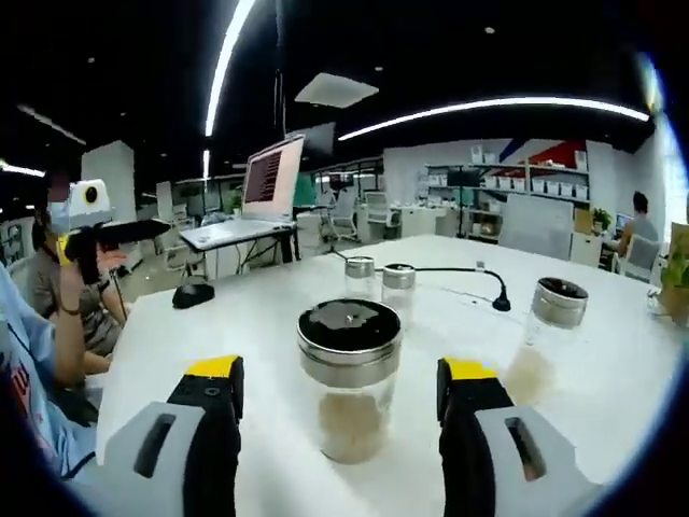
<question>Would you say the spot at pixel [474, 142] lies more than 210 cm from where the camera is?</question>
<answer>yes</answer>
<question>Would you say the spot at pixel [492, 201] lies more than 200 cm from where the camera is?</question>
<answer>yes</answer>
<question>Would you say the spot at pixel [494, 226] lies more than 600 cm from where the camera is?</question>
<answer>no</answer>
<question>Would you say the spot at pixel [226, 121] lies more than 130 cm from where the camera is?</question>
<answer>yes</answer>
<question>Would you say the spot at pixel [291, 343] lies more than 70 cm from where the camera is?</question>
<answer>no</answer>
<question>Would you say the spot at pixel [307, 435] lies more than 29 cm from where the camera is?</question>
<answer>no</answer>
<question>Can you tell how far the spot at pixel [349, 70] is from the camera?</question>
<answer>218 cm</answer>
